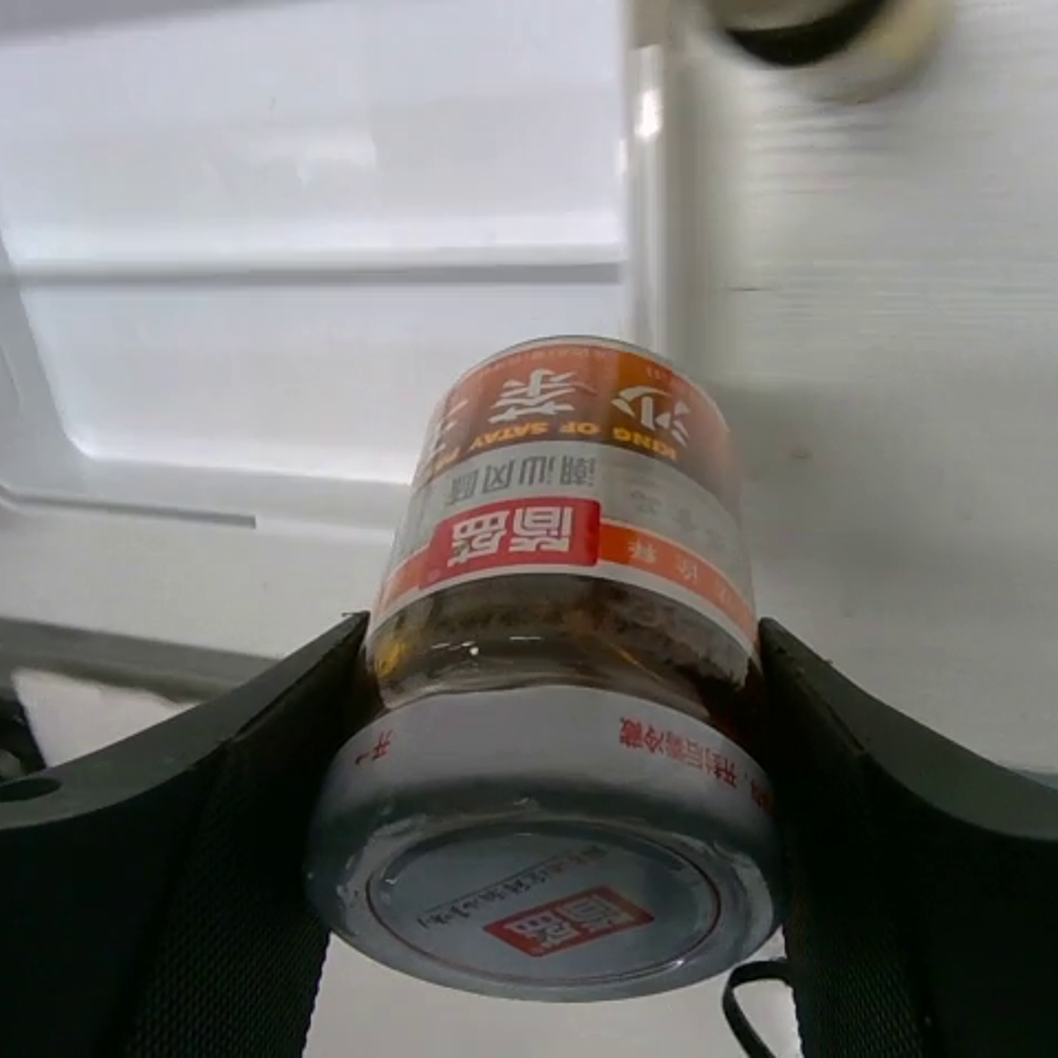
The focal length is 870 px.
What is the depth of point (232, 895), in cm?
8.9
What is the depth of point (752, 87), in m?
0.23
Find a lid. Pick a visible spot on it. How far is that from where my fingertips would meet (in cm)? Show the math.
Where the fingertips would meet: at (565, 638), depth ≈ 14.9 cm
Lid: at (541, 843), depth ≈ 9.2 cm
Forward = object depth - fingertip depth = 9.2 - 14.9 = -5.7 cm
Right of the fingertips ≈ 0.0 cm
Down from the fingertips ≈ 1.5 cm
Distance = √(forward² + right² + down²) = √((-5.7)² + 0.0² + 1.5²) = 5.9 cm
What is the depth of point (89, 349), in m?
0.33
